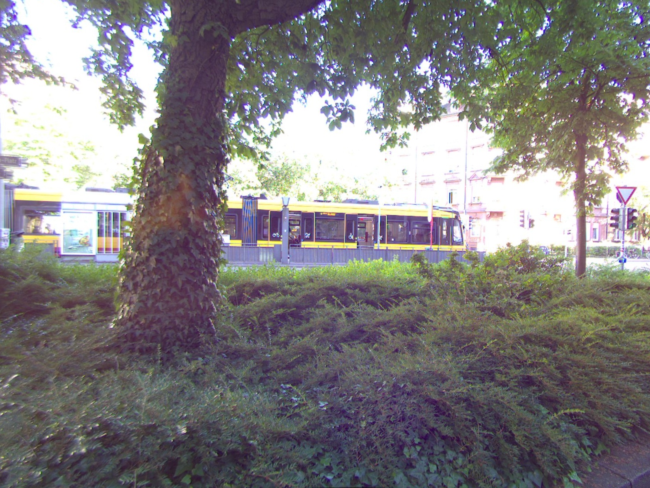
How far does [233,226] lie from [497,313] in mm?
18083

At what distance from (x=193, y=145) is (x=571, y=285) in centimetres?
600

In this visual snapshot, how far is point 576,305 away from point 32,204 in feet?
74.8

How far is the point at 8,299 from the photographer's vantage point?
16.0 feet

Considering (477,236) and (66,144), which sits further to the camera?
(477,236)

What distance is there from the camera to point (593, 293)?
5457 millimetres

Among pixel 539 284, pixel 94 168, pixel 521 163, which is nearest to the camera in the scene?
pixel 539 284

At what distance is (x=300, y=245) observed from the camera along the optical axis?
19872mm

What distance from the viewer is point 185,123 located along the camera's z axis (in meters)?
3.48

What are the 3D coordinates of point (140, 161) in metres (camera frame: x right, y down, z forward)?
(-1.53, -0.66, 3.47)

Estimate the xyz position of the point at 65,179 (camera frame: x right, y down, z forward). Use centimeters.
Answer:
(-2264, -543, 3673)

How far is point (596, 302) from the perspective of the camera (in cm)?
484

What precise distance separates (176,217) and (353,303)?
2.44 m

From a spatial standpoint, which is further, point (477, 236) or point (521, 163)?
point (477, 236)

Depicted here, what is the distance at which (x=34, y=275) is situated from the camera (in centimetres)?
498

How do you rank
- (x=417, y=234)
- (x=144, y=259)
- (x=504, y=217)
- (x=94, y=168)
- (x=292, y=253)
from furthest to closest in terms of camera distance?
(x=504, y=217), (x=94, y=168), (x=417, y=234), (x=292, y=253), (x=144, y=259)

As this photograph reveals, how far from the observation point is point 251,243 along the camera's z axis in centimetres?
1948

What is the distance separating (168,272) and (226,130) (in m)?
1.63

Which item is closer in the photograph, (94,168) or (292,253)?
(292,253)

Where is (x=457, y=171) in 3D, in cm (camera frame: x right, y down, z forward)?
(1579, -825, 4654)

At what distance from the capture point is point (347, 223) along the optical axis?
22.2 m

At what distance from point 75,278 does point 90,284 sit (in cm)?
99

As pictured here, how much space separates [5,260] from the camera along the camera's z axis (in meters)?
5.52
